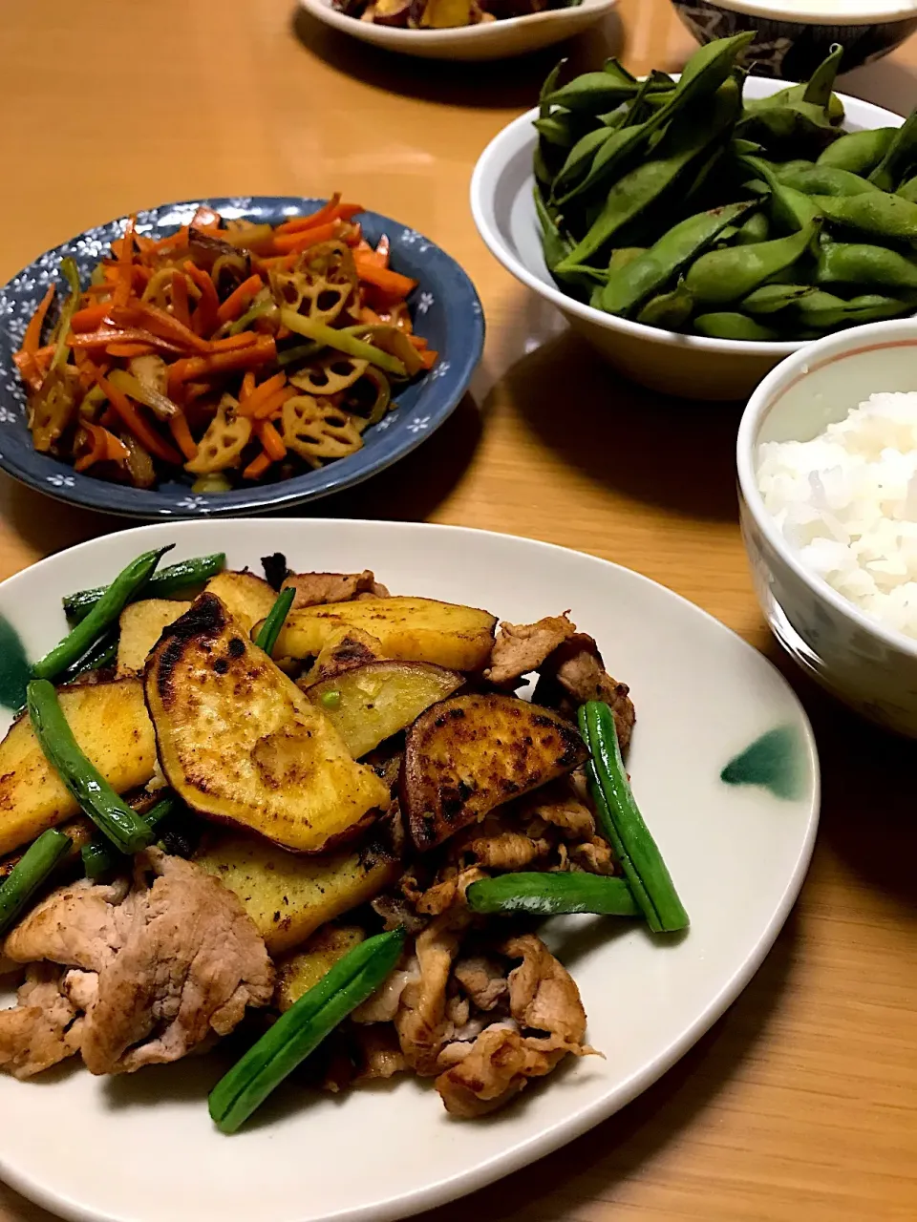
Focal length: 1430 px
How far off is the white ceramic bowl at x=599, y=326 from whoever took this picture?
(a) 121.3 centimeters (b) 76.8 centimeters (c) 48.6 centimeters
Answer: (c)
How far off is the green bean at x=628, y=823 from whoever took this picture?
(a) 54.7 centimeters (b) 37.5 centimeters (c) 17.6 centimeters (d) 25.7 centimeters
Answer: (b)
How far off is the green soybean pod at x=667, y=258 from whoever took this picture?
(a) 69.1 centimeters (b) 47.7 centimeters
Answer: (b)
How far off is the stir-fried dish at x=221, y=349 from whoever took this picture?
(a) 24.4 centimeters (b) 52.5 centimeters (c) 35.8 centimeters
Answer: (b)
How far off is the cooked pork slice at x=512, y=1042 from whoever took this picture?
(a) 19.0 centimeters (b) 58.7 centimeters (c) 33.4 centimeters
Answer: (c)
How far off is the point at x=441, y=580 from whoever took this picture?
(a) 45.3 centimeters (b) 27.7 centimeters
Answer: (a)
